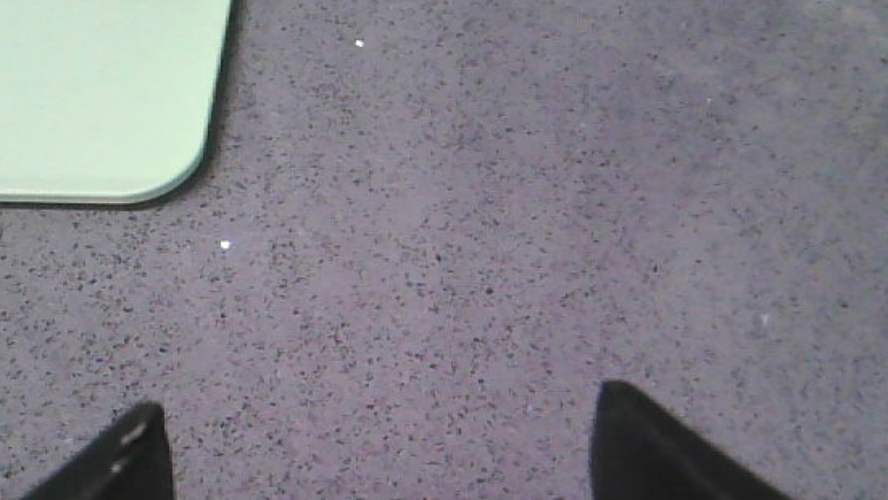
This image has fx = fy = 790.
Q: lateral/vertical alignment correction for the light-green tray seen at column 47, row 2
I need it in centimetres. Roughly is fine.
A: Left 19 cm and up 4 cm.
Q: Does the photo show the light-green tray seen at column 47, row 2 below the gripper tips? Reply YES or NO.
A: NO.
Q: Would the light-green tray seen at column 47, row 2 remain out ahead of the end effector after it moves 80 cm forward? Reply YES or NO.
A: NO.
